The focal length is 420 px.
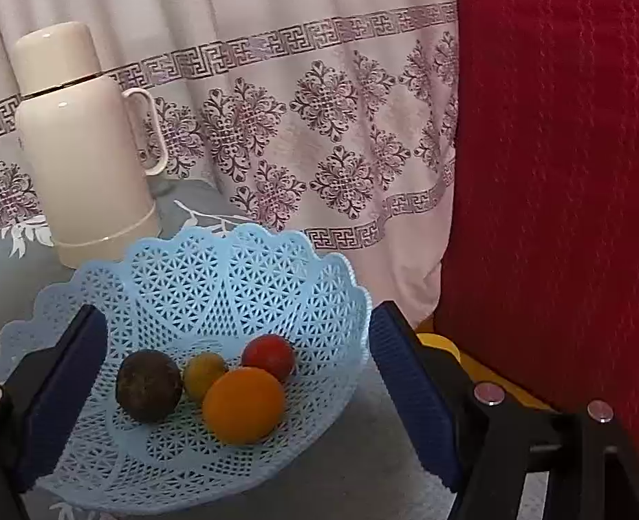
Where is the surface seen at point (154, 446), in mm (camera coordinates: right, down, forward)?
(-84, 105, 203)

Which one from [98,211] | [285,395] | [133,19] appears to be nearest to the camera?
[285,395]

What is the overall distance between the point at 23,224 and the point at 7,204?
0.308 feet

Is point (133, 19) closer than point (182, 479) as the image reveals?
No

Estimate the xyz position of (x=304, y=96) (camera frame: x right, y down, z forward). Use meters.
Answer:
(-0.022, -0.296, 0.730)

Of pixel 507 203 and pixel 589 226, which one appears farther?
pixel 507 203

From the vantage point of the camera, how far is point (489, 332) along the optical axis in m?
1.08

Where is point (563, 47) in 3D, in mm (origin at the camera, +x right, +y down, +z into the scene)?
(532, -402, 692)

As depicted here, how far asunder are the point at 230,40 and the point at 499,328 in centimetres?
93.7

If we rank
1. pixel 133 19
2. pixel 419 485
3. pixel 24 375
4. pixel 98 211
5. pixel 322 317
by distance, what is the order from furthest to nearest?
pixel 133 19, pixel 98 211, pixel 322 317, pixel 419 485, pixel 24 375

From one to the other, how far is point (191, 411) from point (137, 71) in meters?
0.56

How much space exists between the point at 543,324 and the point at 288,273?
87.9cm

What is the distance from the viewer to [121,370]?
0.707 feet

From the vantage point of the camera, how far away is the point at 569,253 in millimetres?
825

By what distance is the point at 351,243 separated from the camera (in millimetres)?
888

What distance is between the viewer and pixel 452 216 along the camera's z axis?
1097mm

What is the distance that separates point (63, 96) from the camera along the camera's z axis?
0.32 metres

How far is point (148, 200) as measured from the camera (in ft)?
1.39

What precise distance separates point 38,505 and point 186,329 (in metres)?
0.16

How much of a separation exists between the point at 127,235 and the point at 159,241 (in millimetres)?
125

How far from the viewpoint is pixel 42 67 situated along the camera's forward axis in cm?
30.3

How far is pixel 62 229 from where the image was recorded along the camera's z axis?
0.37 m

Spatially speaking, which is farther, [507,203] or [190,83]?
[507,203]
